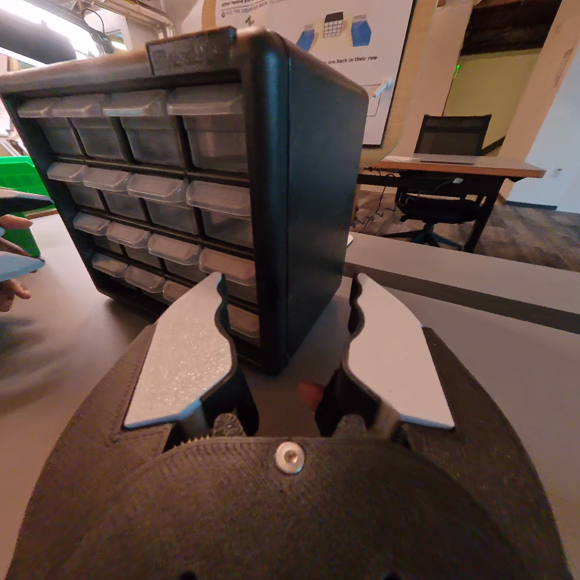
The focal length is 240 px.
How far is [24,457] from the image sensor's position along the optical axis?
0.520ft

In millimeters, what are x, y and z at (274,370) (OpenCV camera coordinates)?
(-13, 66, 199)

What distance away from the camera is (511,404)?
0.196 meters

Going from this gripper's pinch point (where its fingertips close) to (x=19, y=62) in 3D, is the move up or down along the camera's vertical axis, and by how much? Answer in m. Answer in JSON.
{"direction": "up", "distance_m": 0.651}

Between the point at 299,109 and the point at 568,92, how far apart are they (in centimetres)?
469.7

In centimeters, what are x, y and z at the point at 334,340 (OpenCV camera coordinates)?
(4.6, 5.3, 25.2)

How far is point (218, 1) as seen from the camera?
35.9cm

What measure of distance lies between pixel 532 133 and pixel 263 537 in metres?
4.938

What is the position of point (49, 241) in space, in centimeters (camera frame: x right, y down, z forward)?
(-44.8, -9.0, 45.4)

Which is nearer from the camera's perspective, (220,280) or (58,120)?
(220,280)

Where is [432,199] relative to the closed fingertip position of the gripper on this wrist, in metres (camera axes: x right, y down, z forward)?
(0.993, -0.622, 1.551)

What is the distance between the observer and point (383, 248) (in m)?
0.456

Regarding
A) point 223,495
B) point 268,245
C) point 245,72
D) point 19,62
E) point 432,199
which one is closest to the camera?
point 223,495

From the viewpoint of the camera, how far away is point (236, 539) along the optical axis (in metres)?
0.040

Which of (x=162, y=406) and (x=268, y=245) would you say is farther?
(x=268, y=245)

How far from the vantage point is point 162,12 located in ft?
13.486

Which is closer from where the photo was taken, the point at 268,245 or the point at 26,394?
the point at 268,245

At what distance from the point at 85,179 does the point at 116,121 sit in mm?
66

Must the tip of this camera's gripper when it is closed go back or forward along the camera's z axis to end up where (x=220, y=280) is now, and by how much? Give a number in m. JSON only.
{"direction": "back", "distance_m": 0.028}

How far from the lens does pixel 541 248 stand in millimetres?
2244

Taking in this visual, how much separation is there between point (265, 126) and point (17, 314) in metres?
0.361

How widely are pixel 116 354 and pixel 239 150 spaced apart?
0.221m

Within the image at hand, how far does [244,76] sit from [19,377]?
29.0cm

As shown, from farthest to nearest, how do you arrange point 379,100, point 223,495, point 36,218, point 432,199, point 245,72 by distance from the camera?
point 432,199, point 36,218, point 379,100, point 245,72, point 223,495

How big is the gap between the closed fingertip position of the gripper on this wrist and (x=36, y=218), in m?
0.737

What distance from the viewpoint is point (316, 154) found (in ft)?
0.495

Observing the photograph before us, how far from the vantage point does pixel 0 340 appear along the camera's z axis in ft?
0.802
